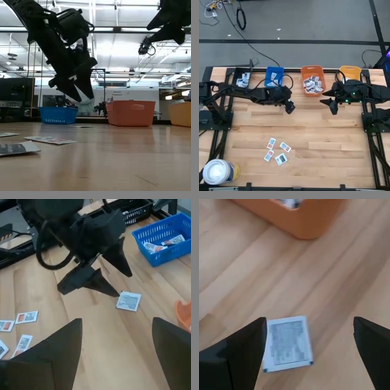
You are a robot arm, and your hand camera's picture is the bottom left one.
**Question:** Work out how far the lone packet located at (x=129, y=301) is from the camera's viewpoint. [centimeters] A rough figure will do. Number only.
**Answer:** 40

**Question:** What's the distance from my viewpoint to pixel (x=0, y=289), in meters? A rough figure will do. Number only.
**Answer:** 0.56

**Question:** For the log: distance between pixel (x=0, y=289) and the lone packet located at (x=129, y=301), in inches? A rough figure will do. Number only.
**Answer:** 16

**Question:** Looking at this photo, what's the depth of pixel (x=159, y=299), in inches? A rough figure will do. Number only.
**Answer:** 15

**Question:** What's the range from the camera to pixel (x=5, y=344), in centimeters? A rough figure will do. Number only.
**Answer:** 43

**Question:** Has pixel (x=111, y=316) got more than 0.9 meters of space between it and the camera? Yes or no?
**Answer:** No

